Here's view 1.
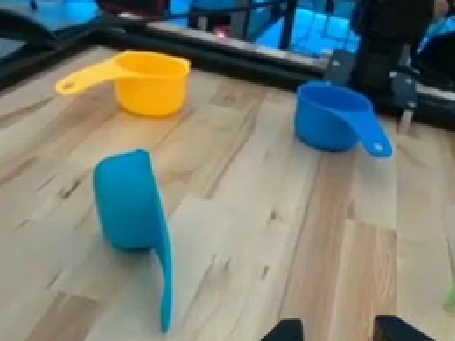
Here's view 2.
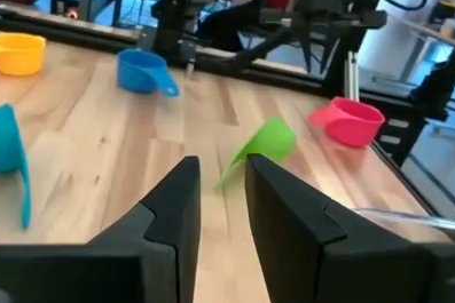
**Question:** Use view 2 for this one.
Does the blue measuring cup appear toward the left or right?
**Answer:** left

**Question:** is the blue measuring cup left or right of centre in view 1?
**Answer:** right

